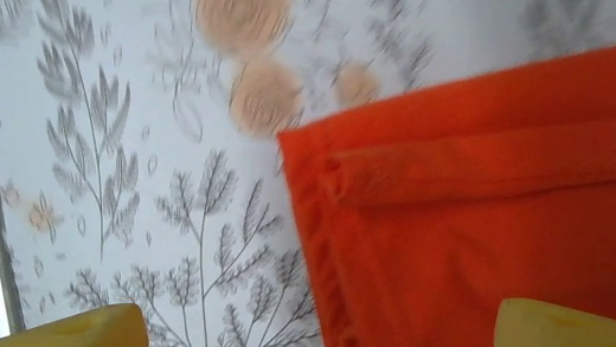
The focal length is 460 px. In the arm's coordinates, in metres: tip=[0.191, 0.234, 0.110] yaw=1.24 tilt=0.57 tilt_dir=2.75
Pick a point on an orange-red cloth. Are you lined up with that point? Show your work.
Orange-red cloth: at (534, 180)
Where the gripper would land: (311, 271)
Offset right in the picture ≈ 0.085 m
Offset up in the picture ≈ 0.032 m
Picture right, in the arm's axes = (cos(yaw), sin(yaw)) = (cos(1.24), sin(1.24)) = (0.325, 0.946)
Picture up, in the arm's axes = (-sin(yaw), cos(yaw)) = (-0.946, 0.325)
Move = offset right * picture right + offset up * picture up = 0.085 * (0.325, 0.946) + 0.032 * (-0.946, 0.325) = (-0.003, 0.091) m
Goal = tip + move = (0.191, 0.234) + (-0.003, 0.091) = (0.188, 0.325) m
Distance to move = sqrt((-0.003)^2 + 0.091^2) = 0.091 m
Lined up (within 0.02 m)? 0.091 >= 0.02, so no
